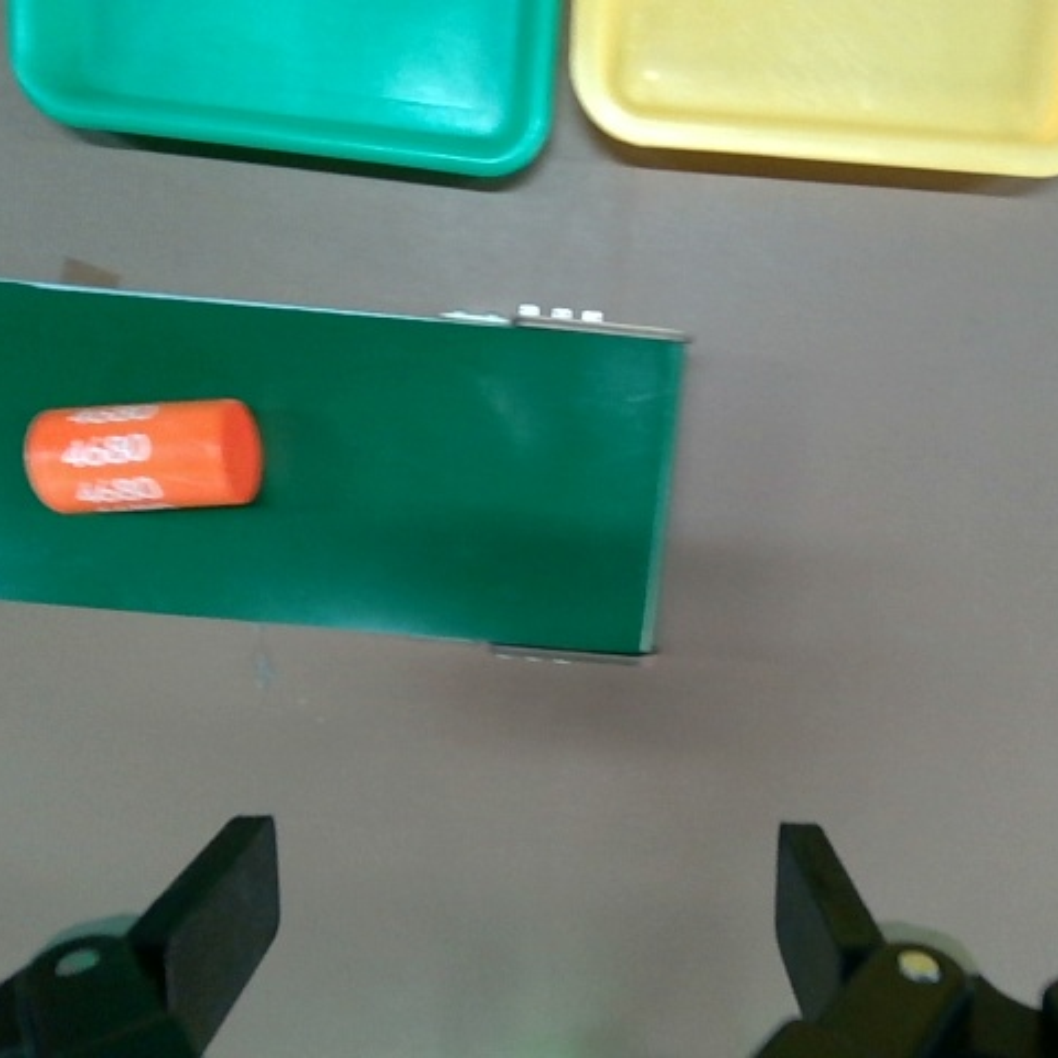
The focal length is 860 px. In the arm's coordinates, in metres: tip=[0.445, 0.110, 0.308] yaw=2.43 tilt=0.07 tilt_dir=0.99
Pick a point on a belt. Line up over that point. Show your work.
Belt: at (430, 486)
Where the gripper would land: (559, 566)
Offset right in the image ≈ -0.059 m
Offset up in the image ≈ 0.039 m
Image right, in the arm's axes = (cos(yaw), sin(yaw)) = (cos(2.43), sin(2.43)) = (-0.757, 0.653)
Image up, in the arm's axes = (-sin(yaw), cos(yaw)) = (-0.653, -0.757)
Move = offset right * image right + offset up * image up = -0.059 * (-0.757, 0.653) + 0.039 * (-0.653, -0.757) = (0.019, -0.068) m
Goal = tip + move = (0.445, 0.110) + (0.019, -0.068) = (0.464, 0.042) m
Length of the move = sqrt(0.019^2 + (-0.068)^2) = 0.071 m
Lined up to begin with (within 0.02 m)? 0.071 >= 0.02, so no
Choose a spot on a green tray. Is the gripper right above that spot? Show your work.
Green tray: at (281, 80)
Where the gripper would land: (559, 566)
Offset right in the image ≈ -0.136 m
Offset up in the image ≈ 0.234 m
Image right, in the arm's axes = (cos(yaw), sin(yaw)) = (cos(2.43), sin(2.43)) = (-0.757, 0.653)
Image up, in the arm's axes = (-sin(yaw), cos(yaw)) = (-0.653, -0.757)
Move = offset right * image right + offset up * image up = -0.136 * (-0.757, 0.653) + 0.234 * (-0.653, -0.757) = (-0.050, -0.266) m
Goal = tip + move = (0.445, 0.110) + (-0.050, -0.266) = (0.395, -0.156) m
Length of the move = sqrt((-0.050)^2 + (-0.266)^2) = 0.271 m
Lined up (within 0.02 m)? 0.271 >= 0.02, so no
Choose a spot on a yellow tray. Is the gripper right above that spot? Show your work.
Yellow tray: at (851, 80)
Where the gripper would land: (559, 566)
Offset right in the image ≈ 0.148 m
Offset up in the image ≈ 0.234 m
Image right, in the arm's axes = (cos(yaw), sin(yaw)) = (cos(2.43), sin(2.43)) = (-0.757, 0.653)
Image up, in the arm's axes = (-sin(yaw), cos(yaw)) = (-0.653, -0.757)
Move = offset right * image right + offset up * image up = 0.148 * (-0.757, 0.653) + 0.234 * (-0.653, -0.757) = (-0.265, -0.080) m
Goal = tip + move = (0.445, 0.110) + (-0.265, -0.080) = (0.180, 0.030) m
Length of the move = sqrt((-0.265)^2 + (-0.080)^2) = 0.277 m
Lined up (within 0.02 m)? 0.277 >= 0.02, so no
